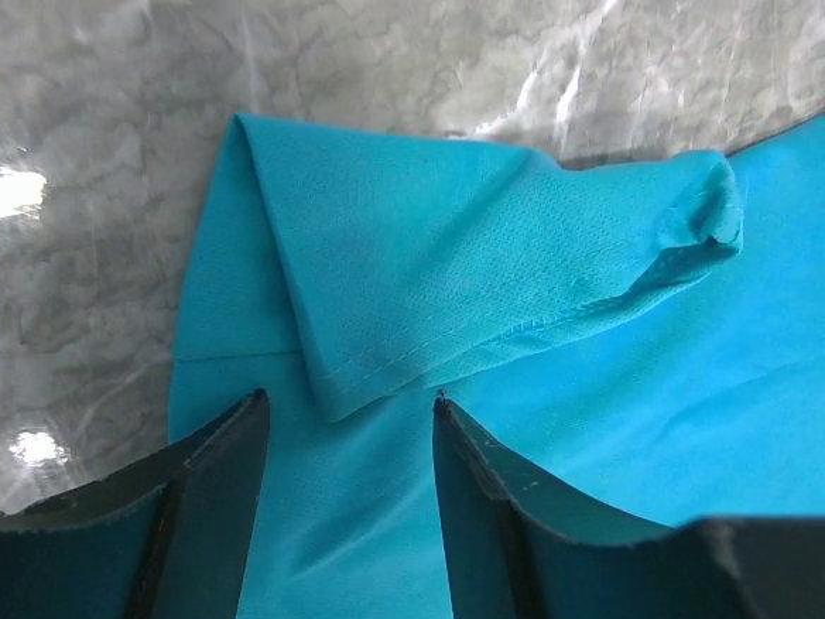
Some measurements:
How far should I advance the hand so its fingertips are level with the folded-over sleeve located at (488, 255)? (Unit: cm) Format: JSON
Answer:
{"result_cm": 3.4}
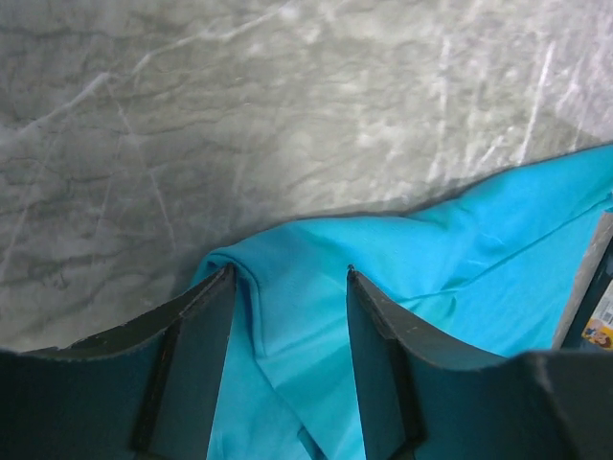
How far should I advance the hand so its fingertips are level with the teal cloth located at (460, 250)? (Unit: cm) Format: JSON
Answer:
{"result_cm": 8.0}
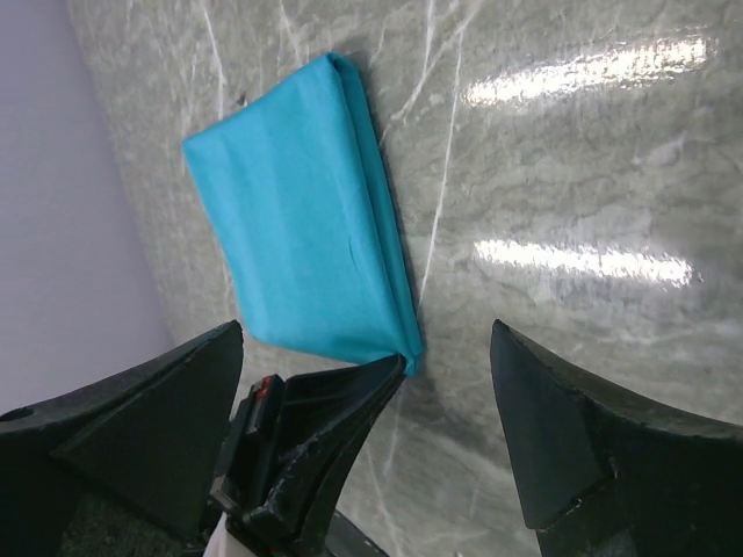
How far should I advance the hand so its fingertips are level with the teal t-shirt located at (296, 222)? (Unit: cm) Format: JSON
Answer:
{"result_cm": 15.3}
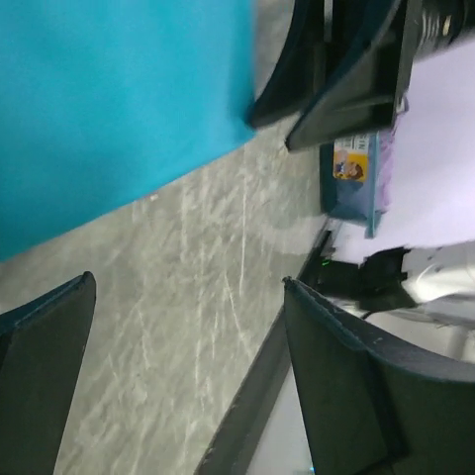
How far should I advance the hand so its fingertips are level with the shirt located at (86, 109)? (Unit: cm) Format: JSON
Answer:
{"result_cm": 8.4}
